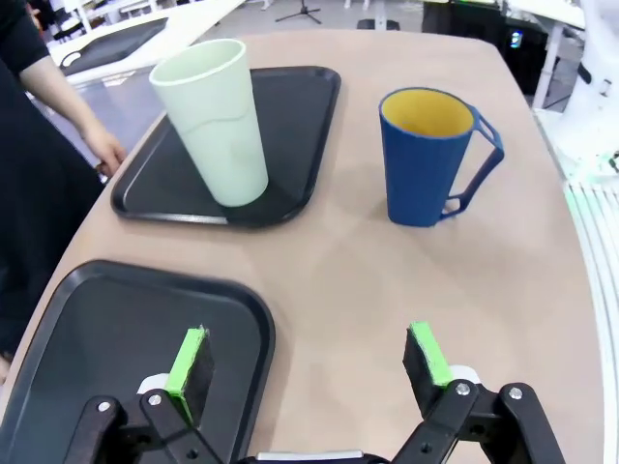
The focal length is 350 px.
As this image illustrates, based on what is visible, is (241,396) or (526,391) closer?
(526,391)

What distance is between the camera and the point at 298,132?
44.3 centimetres

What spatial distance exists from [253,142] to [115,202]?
20.9cm

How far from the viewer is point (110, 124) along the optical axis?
236.9 cm

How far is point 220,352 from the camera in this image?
278mm

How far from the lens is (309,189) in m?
0.363

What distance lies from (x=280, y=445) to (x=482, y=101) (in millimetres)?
516

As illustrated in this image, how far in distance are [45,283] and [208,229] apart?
26.2cm

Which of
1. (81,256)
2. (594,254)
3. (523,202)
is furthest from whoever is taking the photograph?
(594,254)

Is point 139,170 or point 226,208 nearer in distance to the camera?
point 226,208

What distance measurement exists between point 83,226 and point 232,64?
0.992ft

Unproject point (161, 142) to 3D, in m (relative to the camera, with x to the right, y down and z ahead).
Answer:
(-0.220, -0.144, 0.478)

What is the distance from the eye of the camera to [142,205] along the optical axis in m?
0.400

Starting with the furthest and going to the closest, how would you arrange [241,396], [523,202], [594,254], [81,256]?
[594,254] → [81,256] → [523,202] → [241,396]

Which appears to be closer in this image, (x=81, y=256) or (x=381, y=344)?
(x=381, y=344)

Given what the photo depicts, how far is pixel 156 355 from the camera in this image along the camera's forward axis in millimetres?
281

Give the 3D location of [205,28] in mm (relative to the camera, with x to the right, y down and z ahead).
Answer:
(-298, -611, 860)

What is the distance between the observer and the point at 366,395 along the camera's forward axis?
24.7cm

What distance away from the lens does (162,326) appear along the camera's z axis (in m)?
0.297

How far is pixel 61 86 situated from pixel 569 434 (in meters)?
0.823

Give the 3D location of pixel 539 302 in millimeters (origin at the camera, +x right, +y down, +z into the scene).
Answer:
(211, 58, 268)

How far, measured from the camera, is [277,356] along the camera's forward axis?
27.4 centimetres

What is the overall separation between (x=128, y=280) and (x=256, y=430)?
0.203 m
